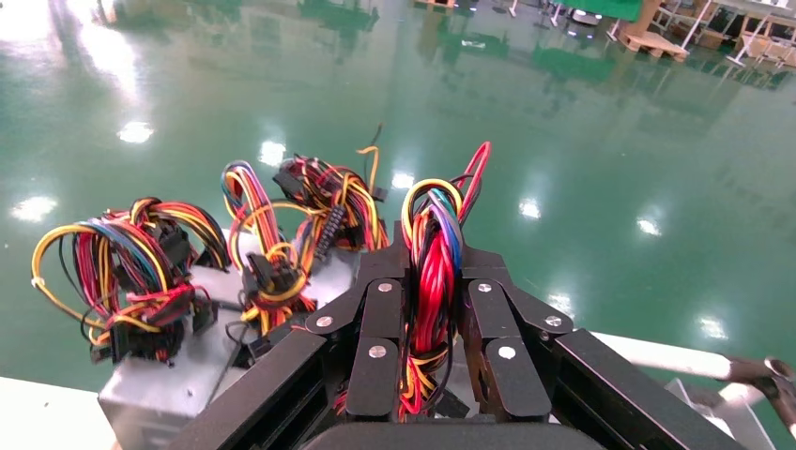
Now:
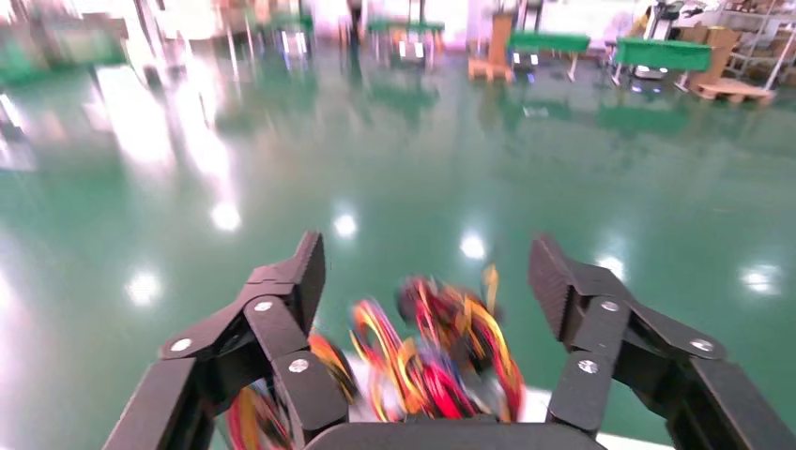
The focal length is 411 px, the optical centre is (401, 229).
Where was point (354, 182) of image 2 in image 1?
[282, 102]
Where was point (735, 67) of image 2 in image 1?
[660, 23]
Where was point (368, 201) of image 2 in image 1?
[296, 123]
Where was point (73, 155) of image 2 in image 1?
out of view
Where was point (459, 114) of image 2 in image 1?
[398, 40]
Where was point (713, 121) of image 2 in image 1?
[635, 73]
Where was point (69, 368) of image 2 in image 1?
out of view
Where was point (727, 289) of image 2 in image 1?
[623, 226]
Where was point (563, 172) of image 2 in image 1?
[495, 109]
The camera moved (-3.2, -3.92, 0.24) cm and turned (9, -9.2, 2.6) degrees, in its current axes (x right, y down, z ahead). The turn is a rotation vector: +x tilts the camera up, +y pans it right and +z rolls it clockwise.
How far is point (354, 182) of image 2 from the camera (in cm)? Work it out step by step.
In image 1: (282, 102)
Lens distortion: small
Without the rotation = (282, 102) rotated by (-9, 9.2, -2.6) degrees = (350, 177)
Disparity in y = 177 - 182 = -5 px, too small to triangulate
Estimated depth ≈ 286.0 cm
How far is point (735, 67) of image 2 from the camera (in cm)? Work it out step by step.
In image 1: (660, 23)
Lens distortion: small
Without the rotation = (660, 23) rotated by (-9, 9.2, -2.6) degrees = (731, 66)
Disparity in x = 731 - 735 = -4 px, too small to triangulate
Estimated depth ≈ 616.0 cm
